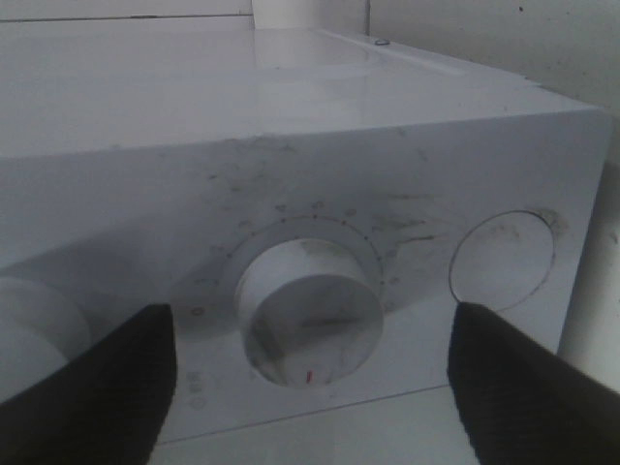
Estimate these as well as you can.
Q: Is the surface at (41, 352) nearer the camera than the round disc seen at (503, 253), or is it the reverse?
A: the surface at (41, 352)
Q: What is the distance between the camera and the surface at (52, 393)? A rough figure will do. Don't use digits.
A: eight centimetres
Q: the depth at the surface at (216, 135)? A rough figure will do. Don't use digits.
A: twelve centimetres
